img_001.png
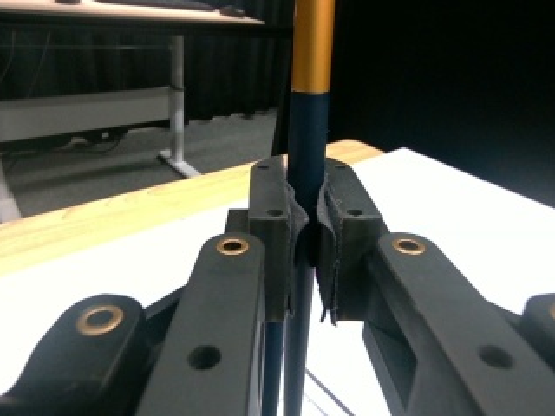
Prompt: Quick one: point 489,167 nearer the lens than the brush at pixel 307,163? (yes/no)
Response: No

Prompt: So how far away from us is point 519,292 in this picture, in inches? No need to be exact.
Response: ~13 inches

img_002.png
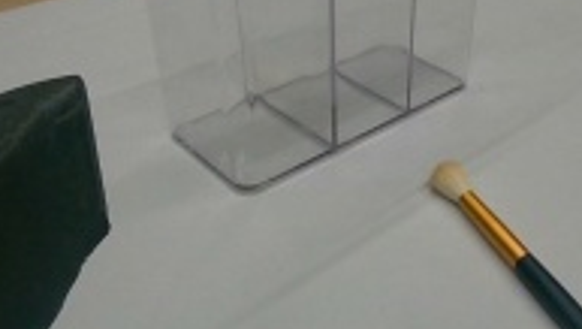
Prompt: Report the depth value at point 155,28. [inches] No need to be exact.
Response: ~10 inches

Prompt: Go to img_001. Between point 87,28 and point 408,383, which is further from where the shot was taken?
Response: Point 87,28

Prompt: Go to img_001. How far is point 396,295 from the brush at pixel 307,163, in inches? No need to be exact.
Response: ~2 inches

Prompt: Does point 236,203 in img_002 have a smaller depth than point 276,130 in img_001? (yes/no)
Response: Yes

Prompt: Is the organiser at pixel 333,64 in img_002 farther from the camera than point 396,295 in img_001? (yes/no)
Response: Yes

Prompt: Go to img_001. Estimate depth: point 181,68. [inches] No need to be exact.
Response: ~63 inches

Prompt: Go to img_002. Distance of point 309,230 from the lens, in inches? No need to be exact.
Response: ~9 inches

